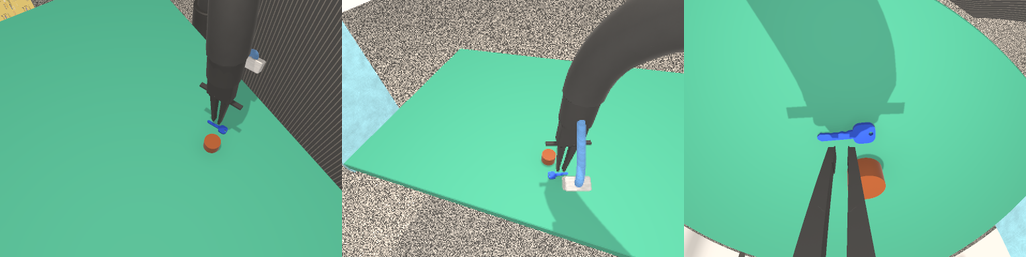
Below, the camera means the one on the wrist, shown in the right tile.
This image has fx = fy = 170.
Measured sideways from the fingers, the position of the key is 1.0 centimeters to the right.
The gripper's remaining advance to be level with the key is 2.1 centimeters.
